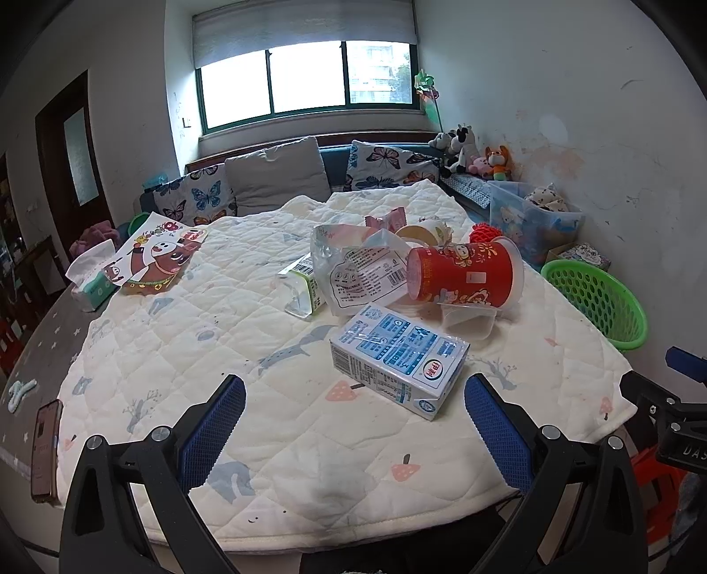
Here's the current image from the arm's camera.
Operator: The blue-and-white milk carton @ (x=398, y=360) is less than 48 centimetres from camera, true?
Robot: yes
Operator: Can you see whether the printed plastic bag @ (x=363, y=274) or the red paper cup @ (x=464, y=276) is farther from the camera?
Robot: That would be the printed plastic bag.
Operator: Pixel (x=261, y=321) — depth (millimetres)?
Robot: Looks like 324 millimetres.
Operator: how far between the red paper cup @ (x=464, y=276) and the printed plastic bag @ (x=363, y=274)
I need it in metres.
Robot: approx 0.115 metres
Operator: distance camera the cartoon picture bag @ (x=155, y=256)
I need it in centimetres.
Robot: 46.0 centimetres from the camera.
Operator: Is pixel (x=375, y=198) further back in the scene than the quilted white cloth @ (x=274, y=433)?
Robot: yes
